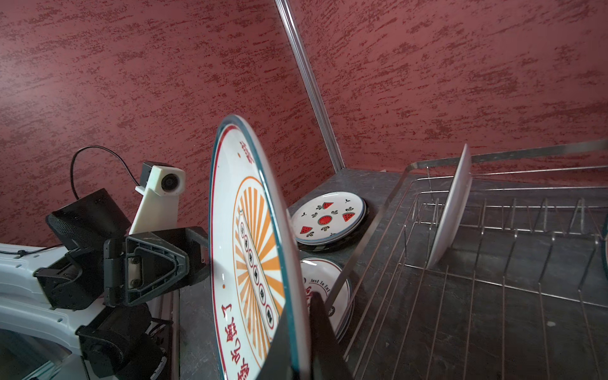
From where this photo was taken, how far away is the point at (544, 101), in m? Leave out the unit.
0.375

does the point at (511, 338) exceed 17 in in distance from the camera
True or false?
False.

